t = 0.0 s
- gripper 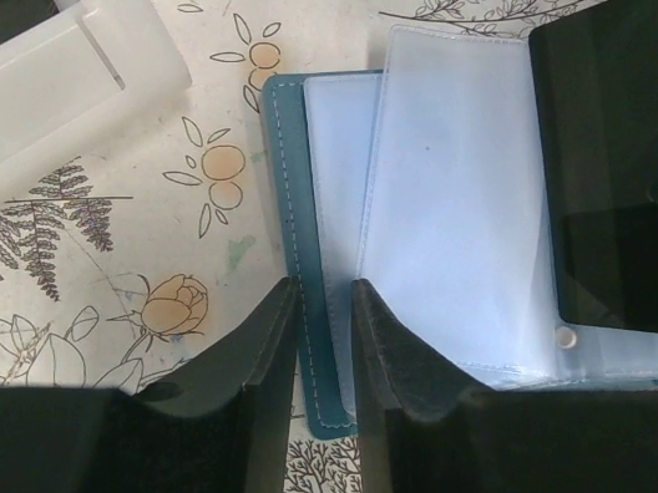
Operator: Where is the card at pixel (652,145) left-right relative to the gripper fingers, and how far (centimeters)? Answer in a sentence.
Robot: The sideways correction needed to align the end effector with the card at pixel (652,145) is 7.8 cm to the right.
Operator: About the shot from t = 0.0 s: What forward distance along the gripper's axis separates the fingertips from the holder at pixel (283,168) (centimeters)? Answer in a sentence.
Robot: The along-axis distance from the fingertips to the holder at pixel (283,168) works out to 2.8 cm.
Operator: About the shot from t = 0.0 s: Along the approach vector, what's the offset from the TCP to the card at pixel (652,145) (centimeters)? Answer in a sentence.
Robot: The fingertips would draw even with the card at pixel (652,145) after a forward move of 1.5 cm.
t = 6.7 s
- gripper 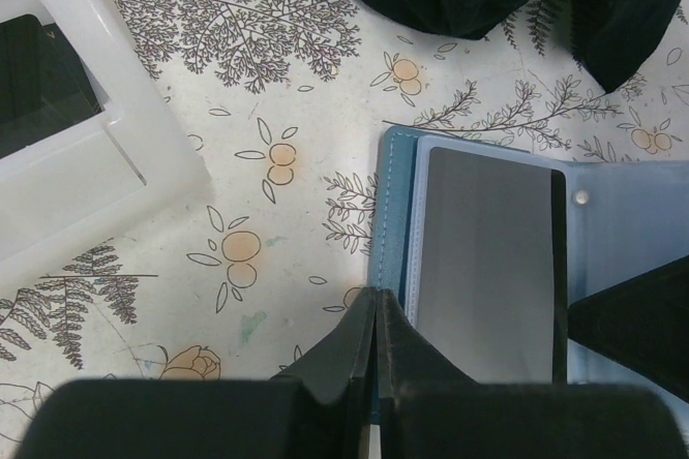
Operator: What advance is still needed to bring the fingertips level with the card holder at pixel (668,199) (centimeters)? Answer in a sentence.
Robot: Along the tool axis, the card holder at pixel (668,199) sits beyond the tool tip by 3.1 cm.
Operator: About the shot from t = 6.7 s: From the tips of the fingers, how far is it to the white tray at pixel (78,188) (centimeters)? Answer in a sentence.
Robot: The distance from the fingertips to the white tray at pixel (78,188) is 9.0 cm.
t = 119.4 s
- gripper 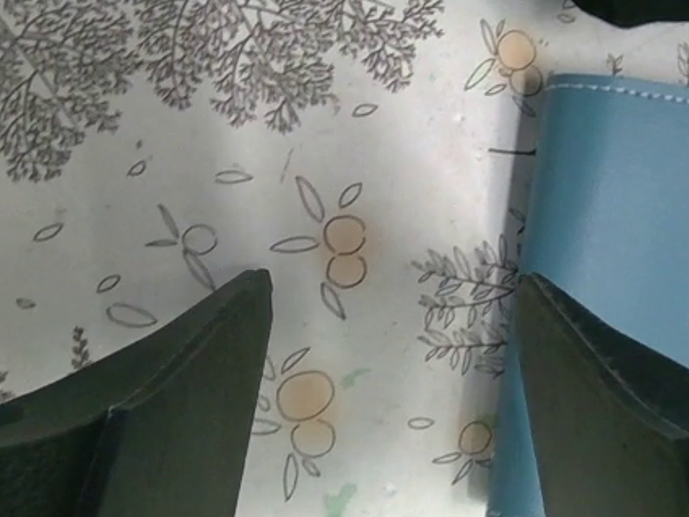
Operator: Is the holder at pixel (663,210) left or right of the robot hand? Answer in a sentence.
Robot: Horizontally, the holder at pixel (663,210) is offset from the gripper to the right.
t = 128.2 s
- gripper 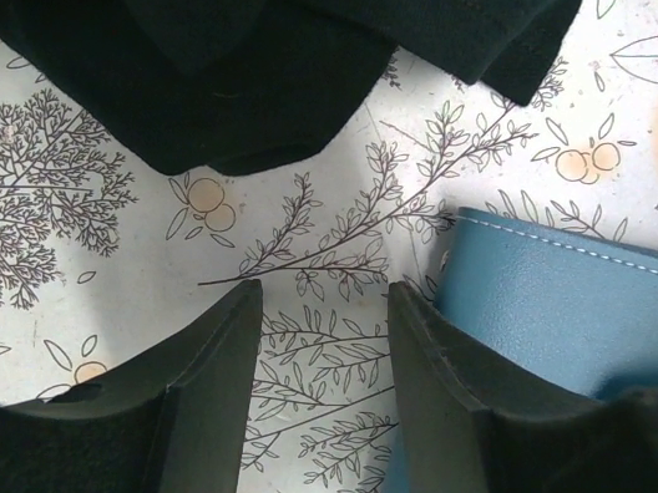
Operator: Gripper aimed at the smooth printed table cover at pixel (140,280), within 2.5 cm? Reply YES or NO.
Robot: NO
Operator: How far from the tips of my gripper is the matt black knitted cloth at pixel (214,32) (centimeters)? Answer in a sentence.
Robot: The Euclidean distance from the gripper fingertips to the matt black knitted cloth at pixel (214,32) is 8.5 cm.
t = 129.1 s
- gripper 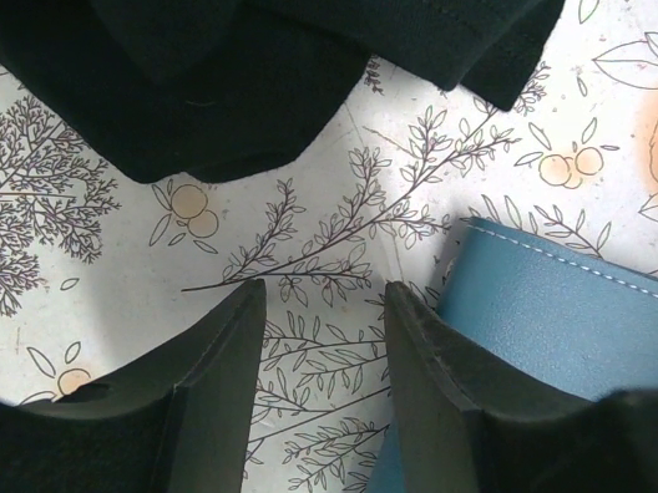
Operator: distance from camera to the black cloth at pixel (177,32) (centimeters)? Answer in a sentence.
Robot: Looking through the camera, the black cloth at pixel (177,32) is about 8.0 cm away.
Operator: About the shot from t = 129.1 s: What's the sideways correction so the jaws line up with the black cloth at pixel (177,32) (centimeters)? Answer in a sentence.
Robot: Seen from the wrist camera, the black cloth at pixel (177,32) is offset from the fingertips by 2.1 cm to the left.
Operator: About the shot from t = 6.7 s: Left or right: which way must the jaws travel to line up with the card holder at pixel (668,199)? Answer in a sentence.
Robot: To center on the card holder at pixel (668,199), the arm must translate right.
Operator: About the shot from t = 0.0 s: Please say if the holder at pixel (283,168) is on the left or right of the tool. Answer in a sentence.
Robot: With respect to the fingers, the holder at pixel (283,168) is located on the left.
